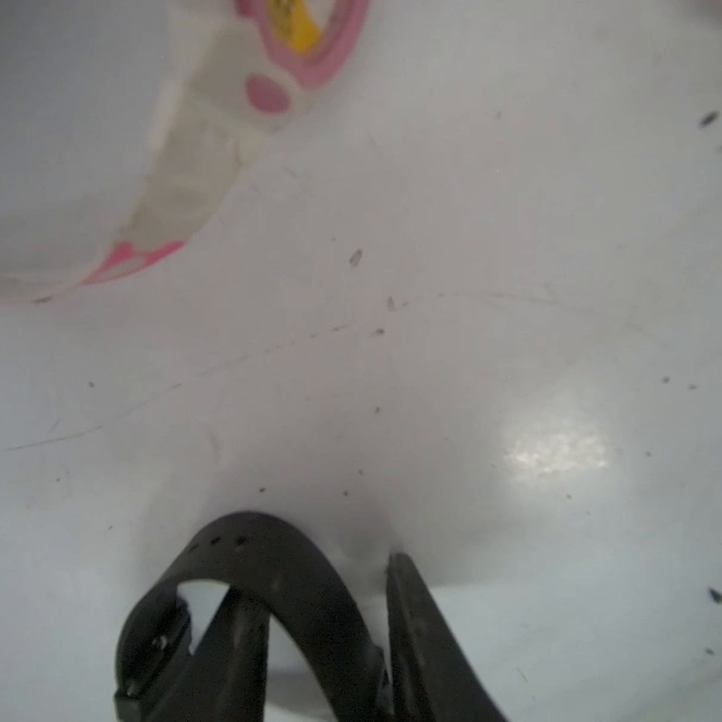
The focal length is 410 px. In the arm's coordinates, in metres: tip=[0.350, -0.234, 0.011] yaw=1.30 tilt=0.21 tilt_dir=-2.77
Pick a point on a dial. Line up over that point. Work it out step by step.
Dial: pixel (151, 650)
Spot straight below the gripper: (339, 581)
Error right in the image ≈ -0.047 m
Error up in the image ≈ -0.021 m
Image right, in the arm's axes = (cos(yaw), sin(yaw)) = (cos(1.30), sin(1.30)) = (0.267, 0.964)
Image up, in the arm's axes = (-sin(yaw), cos(yaw)) = (-0.964, 0.267)
Move = error right × image right + error up × image up = -0.047 × (0.267, 0.964) + (-0.021) × (-0.964, 0.267) = (0.008, -0.051) m
Goal = tip + move = (0.350, -0.234) + (0.008, -0.051) = (0.358, -0.285) m
Length of the move = √(0.008² + (-0.051)²) = 0.052 m
Lined up already (within 0.02 m)? 0.052 ≥ 0.02, so no
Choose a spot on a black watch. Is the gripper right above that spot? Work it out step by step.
Black watch: pixel (266, 563)
Spot straight below the gripper: (339, 581)
Error right in the image ≈ -0.014 m
Error up in the image ≈ 0.012 m
Image right, in the arm's axes = (cos(yaw), sin(yaw)) = (cos(1.30), sin(1.30)) = (0.267, 0.964)
Image up, in the arm's axes = (-sin(yaw), cos(yaw)) = (-0.964, 0.267)
Move = error right × image right + error up × image up = -0.014 × (0.267, 0.964) + 0.012 × (-0.964, 0.267) = (-0.015, -0.010) m
Goal = tip + move = (0.350, -0.234) + (-0.015, -0.010) = (0.335, -0.244) m
Length of the move = √((-0.015)² + (-0.010)²) = 0.018 m
Lined up (within 0.02 m)? 0.018 < 0.02, so yes
